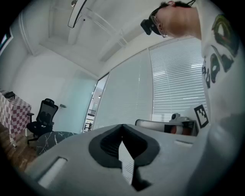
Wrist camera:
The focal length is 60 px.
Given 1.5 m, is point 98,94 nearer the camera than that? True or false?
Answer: False
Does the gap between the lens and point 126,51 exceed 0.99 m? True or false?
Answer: True
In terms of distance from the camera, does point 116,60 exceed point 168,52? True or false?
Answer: True
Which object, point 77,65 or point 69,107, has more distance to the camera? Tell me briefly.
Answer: Point 77,65.
